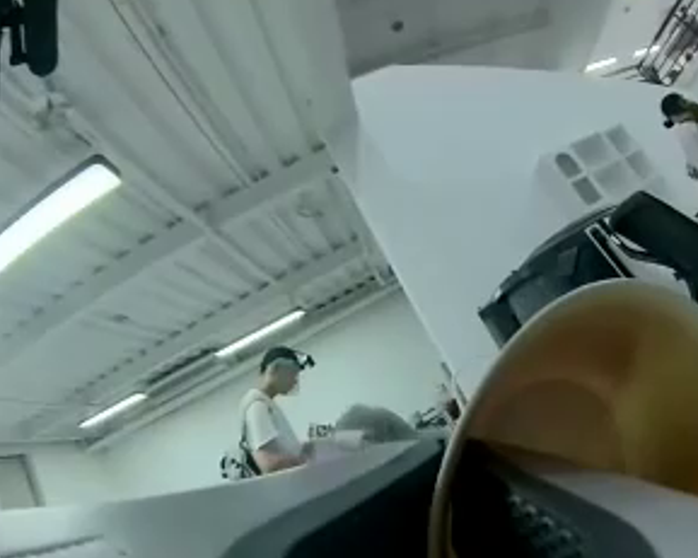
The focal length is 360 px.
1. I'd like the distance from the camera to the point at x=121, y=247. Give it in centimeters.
roughly 267.3 cm
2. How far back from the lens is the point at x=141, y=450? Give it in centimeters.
roughly 491.6 cm
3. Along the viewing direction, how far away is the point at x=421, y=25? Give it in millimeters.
roughly 5120 mm
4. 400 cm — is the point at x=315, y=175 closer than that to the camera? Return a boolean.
true
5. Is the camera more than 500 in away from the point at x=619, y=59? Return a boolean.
false
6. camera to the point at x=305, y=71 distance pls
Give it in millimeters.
roughly 1736 mm
